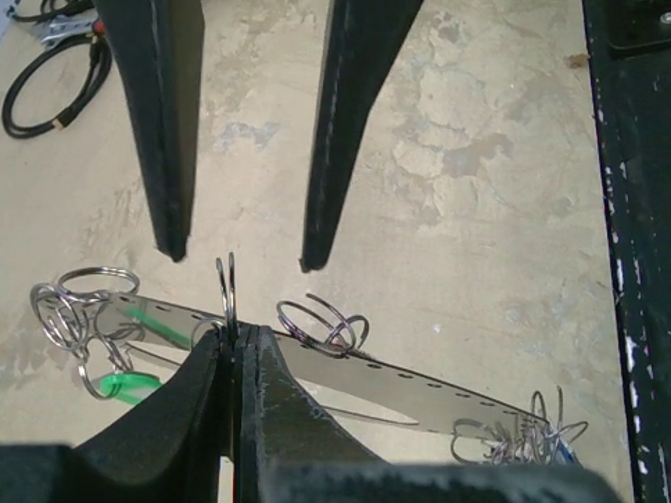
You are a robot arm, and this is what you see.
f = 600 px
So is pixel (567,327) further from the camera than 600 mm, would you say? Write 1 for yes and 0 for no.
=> 0
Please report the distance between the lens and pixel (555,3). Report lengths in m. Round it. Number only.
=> 0.46
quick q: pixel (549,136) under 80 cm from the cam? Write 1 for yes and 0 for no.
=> 1
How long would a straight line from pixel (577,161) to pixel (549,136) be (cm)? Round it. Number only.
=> 3
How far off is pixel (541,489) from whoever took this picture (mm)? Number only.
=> 35
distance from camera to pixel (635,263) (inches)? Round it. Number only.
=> 14
